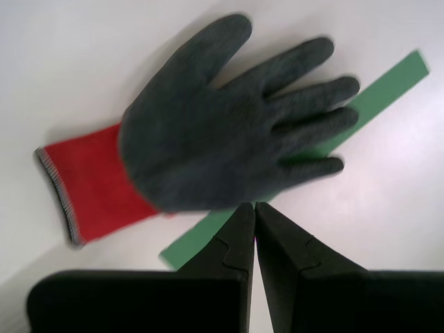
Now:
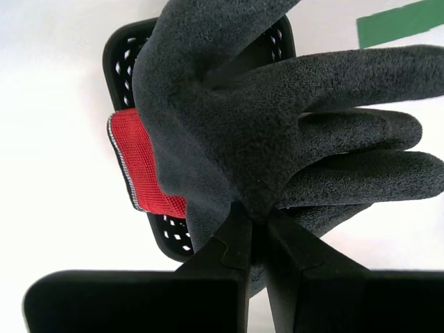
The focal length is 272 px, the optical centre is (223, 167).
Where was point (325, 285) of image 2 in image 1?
on the gripper
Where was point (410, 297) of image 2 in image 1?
on the gripper
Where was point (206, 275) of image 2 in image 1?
on the gripper
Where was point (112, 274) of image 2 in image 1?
on the gripper
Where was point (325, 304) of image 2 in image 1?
on the gripper
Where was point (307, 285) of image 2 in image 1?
on the gripper
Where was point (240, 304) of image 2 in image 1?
on the gripper
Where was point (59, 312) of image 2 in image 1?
on the gripper
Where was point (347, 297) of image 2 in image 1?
on the gripper
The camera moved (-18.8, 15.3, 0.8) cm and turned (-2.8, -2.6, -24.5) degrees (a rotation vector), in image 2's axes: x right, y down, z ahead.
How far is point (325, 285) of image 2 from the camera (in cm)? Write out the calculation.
Same point in image 1: it moves with the camera, so can't triangulate
Depth ~ 4.7 cm
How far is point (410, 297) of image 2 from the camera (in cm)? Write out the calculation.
Same point in image 1: it moves with the camera, so can't triangulate
Depth ~ 3.3 cm
